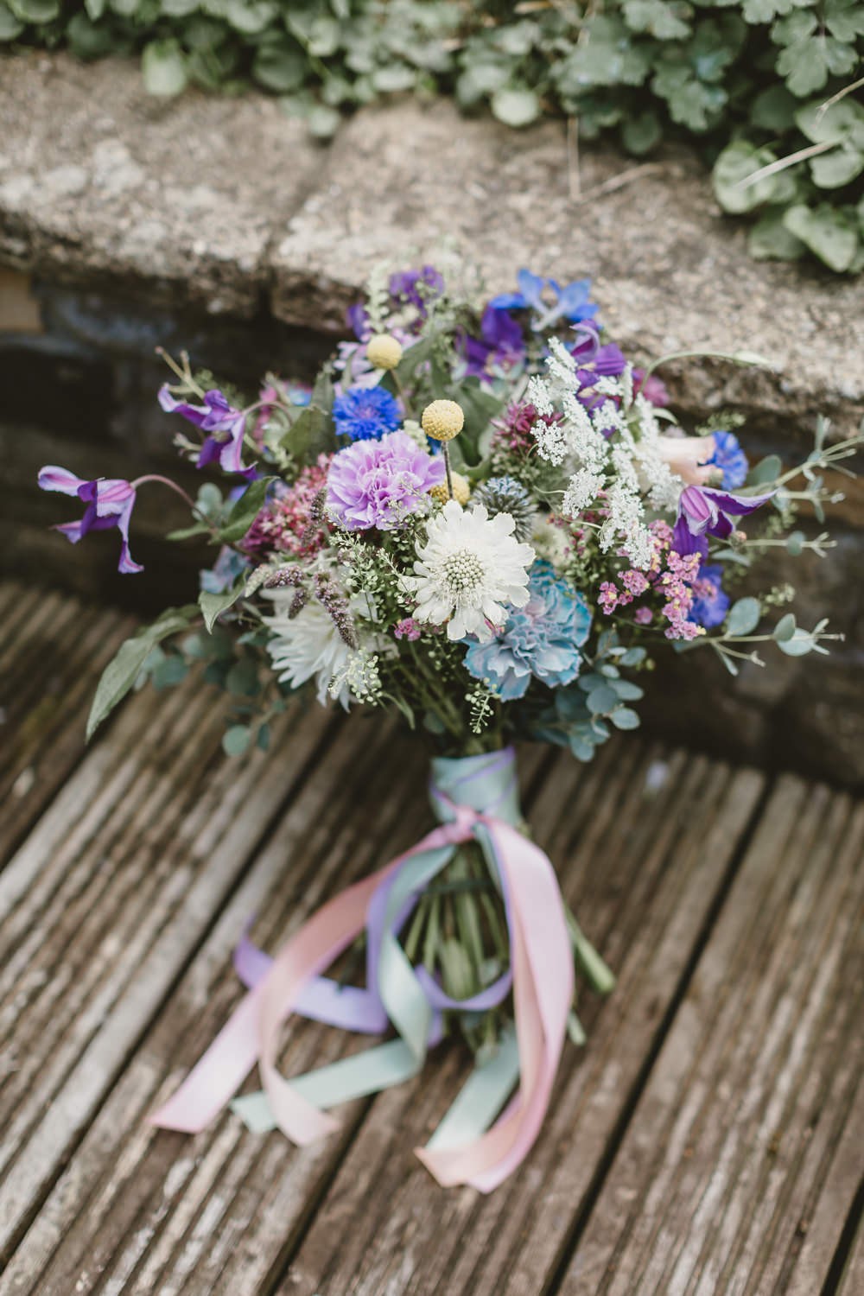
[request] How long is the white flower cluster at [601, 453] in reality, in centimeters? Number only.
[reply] 11
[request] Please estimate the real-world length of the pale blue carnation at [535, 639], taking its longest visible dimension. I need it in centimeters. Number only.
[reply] 6
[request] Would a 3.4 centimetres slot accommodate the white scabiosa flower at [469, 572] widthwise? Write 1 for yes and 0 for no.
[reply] 0
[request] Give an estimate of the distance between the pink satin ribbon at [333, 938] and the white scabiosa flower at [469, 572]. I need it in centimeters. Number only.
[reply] 33
